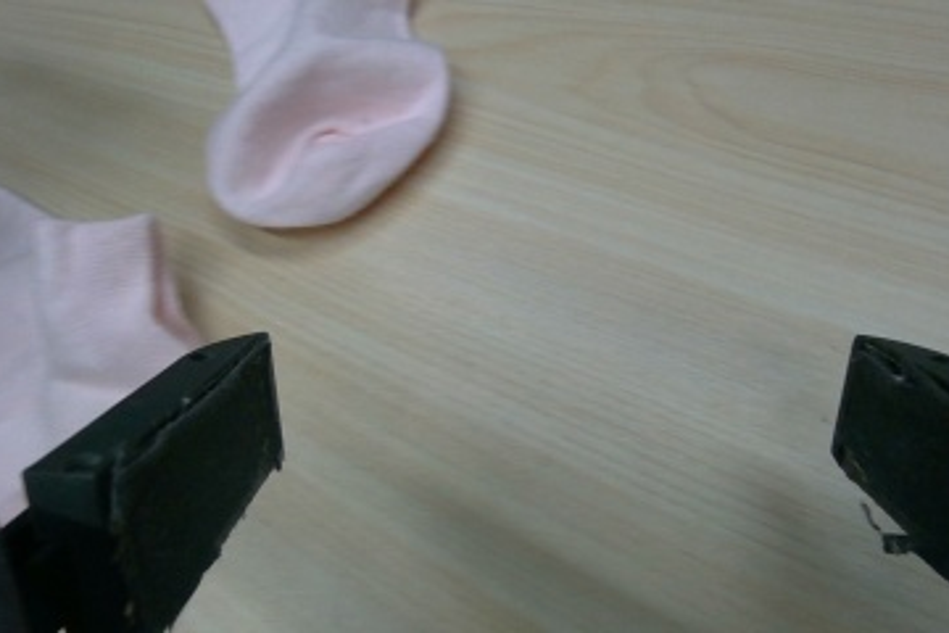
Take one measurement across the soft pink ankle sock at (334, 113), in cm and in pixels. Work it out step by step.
True span ≈ 6.3 cm
Edges: (228, 113), (444, 113)
Span in the image = 444 − 228 = 216 px
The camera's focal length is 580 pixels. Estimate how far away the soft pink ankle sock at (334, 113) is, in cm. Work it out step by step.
Distance = focal length × true span ÷ span in the image = 580 × 6.3 ÷ 216 = 16.9 cm
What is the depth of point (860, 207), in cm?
13.6
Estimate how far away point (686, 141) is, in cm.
15.6
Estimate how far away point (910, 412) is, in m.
0.07
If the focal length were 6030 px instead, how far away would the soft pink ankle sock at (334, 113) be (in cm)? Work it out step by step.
Distance = focal length × true span ÷ span in the image = 6030 × 6.3 ÷ 216 = 175.9 cm
